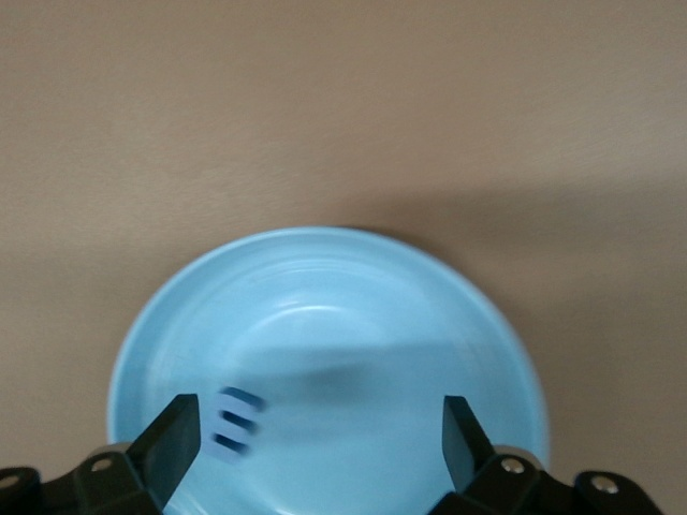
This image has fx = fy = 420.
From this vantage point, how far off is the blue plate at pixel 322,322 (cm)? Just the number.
20.3
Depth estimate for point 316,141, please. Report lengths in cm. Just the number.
19.8
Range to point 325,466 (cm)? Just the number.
21.1
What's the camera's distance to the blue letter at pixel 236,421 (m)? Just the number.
0.207
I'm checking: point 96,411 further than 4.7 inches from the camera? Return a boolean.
true
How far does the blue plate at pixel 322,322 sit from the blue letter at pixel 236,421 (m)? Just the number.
0.066
